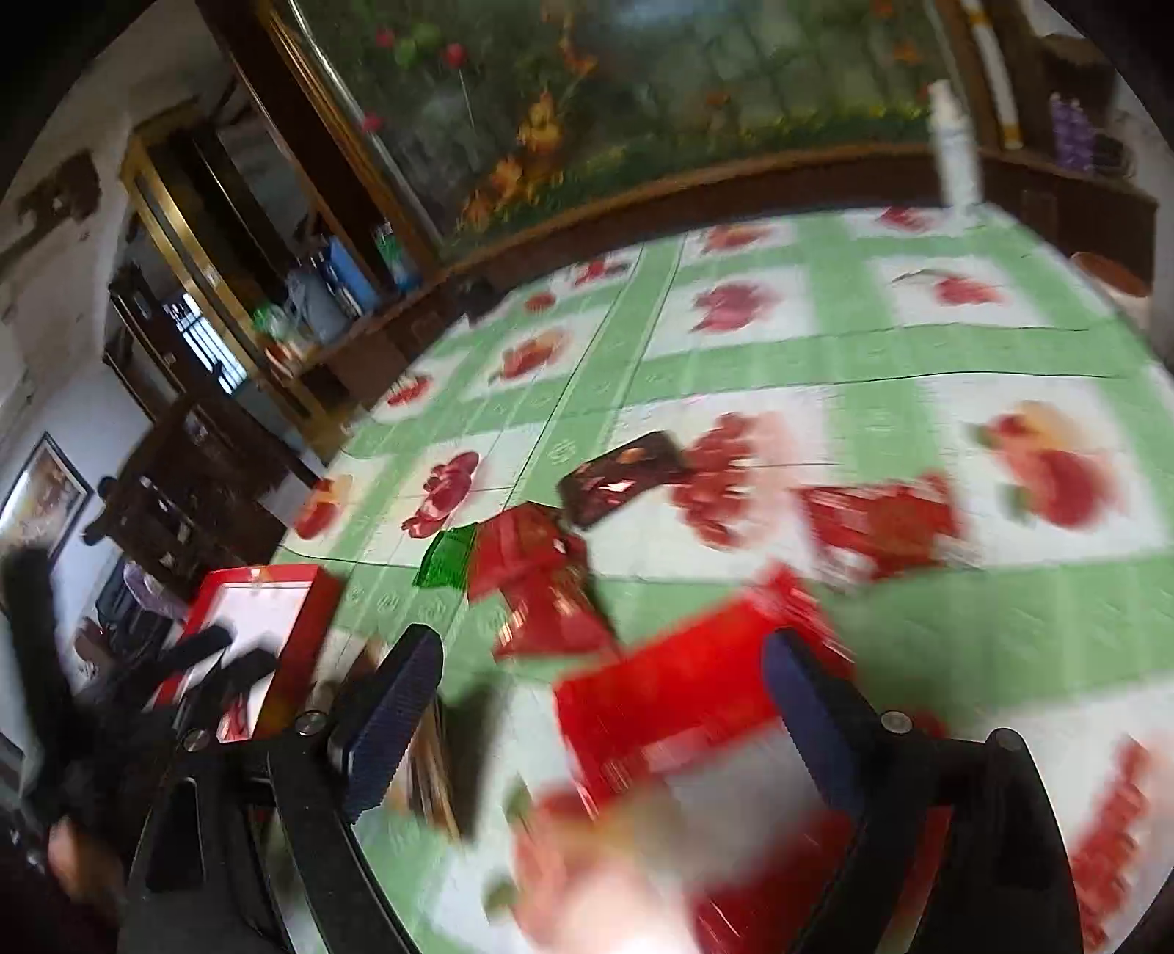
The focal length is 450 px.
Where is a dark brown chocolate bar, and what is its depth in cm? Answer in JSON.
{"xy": [624, 478], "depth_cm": 24.3}
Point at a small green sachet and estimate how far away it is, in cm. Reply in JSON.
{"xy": [446, 558], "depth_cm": 26.6}
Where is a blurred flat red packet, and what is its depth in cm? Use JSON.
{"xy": [676, 698], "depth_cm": 15.5}
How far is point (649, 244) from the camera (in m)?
0.536
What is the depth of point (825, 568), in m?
0.171
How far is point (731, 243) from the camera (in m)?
0.438
